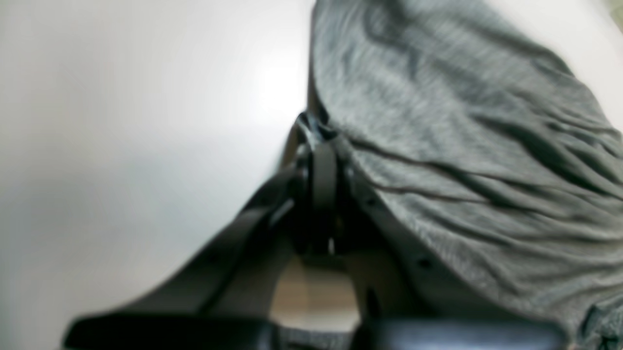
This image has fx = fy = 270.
From the viewpoint of this photo, pixel (x=244, y=139) is 18.4cm away.
Of pixel (x=246, y=136) and pixel (x=533, y=229), the one farther from the camera is pixel (x=533, y=229).
From the camera's viewpoint, the closer of pixel (x=197, y=71) and pixel (x=611, y=47) is pixel (x=197, y=71).
Comparing pixel (x=19, y=289) and pixel (x=551, y=168), the smaller distance from the camera belongs to pixel (x=19, y=289).
